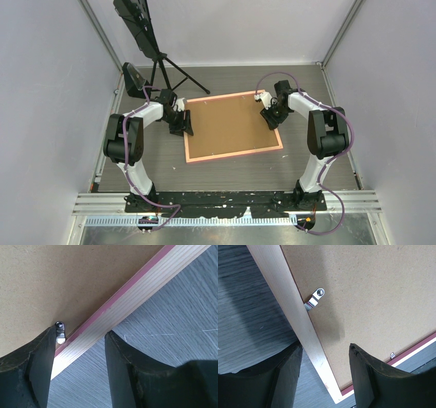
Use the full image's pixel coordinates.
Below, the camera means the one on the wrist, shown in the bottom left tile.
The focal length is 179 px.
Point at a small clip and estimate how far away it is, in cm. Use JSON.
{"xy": [60, 329], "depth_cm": 15.4}
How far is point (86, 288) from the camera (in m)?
0.134
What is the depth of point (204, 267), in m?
0.125
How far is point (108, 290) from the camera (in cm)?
13.4
